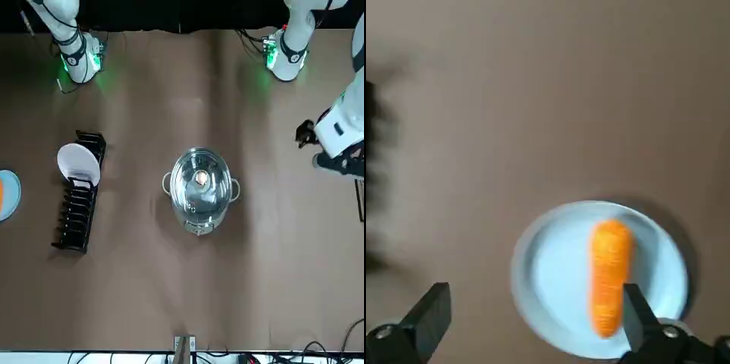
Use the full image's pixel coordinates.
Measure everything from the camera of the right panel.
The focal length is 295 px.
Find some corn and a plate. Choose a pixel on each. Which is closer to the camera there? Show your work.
Corn: pixel (608, 274), depth ≈ 29.2 cm
Plate: pixel (545, 273), depth ≈ 34.3 cm
Compare the depths: 29.2 < 34.3
Answer: corn
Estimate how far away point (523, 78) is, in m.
0.314
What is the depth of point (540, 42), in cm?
30.5
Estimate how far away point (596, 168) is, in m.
0.317
